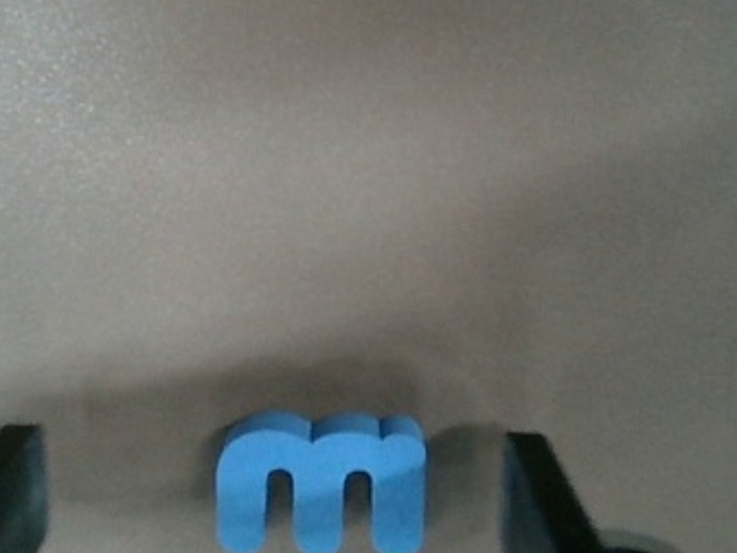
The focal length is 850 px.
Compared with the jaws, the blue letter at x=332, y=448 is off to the right.
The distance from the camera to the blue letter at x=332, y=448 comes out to fifteen centimetres.
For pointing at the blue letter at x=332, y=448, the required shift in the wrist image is up.
